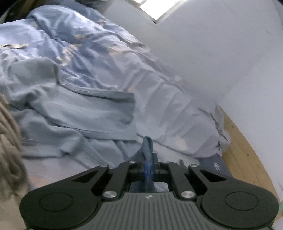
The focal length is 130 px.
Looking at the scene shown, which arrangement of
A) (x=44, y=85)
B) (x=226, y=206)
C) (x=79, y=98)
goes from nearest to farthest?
(x=226, y=206), (x=44, y=85), (x=79, y=98)

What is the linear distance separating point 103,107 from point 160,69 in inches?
24.76

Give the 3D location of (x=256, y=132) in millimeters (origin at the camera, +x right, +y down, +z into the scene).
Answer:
(1016, 81, 937)

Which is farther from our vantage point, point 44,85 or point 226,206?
point 44,85

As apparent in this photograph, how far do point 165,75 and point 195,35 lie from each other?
565 mm

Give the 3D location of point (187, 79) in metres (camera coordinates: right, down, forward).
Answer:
(0.395, -0.453, 1.259)

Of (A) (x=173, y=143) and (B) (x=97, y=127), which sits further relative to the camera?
(A) (x=173, y=143)

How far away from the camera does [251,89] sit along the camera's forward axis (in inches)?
44.81

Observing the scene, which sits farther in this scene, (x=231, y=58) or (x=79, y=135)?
(x=231, y=58)

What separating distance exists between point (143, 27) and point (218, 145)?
3.823 feet

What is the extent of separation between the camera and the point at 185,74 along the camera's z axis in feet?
4.018

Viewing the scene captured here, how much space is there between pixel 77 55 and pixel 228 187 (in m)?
0.691

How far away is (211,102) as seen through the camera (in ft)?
3.971

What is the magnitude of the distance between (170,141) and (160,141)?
102 millimetres

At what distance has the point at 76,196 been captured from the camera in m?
0.054

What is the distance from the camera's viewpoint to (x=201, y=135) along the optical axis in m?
0.900

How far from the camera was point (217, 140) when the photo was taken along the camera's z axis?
3.102 feet

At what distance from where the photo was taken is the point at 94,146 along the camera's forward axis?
0.337 metres

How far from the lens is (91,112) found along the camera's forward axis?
401 millimetres

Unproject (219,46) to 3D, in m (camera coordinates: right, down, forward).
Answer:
(0.742, -0.800, 1.056)

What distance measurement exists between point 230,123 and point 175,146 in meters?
0.802

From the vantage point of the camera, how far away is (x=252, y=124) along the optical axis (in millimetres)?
1003

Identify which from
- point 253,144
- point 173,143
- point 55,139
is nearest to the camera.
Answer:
point 55,139
